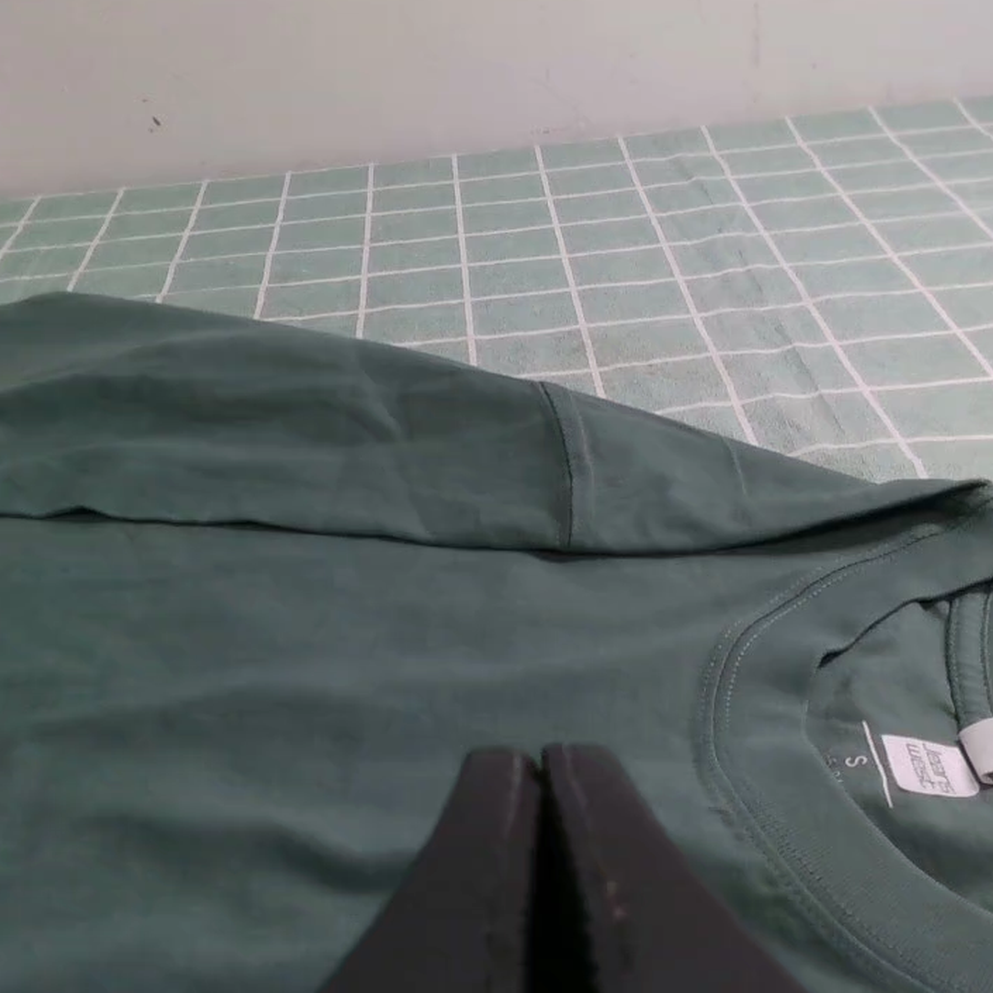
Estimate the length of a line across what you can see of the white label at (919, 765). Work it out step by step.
Actual span: about 2.0 cm
Opposite edges: (887, 761), (973, 773)
Span in the image = sqrt((973 - 887)^2 + (773 - 761)^2) = 87 px
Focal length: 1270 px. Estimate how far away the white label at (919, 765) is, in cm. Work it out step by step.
Depth = focal length * actual span / span in the image = 1270 * 2.0 / 87 = 29.2 cm
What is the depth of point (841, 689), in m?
0.342
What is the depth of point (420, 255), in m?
0.622
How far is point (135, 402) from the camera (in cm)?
49.5
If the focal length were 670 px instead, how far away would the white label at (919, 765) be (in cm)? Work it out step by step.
Depth = focal length * actual span / span in the image = 670 * 2.0 / 87 = 15.4 cm
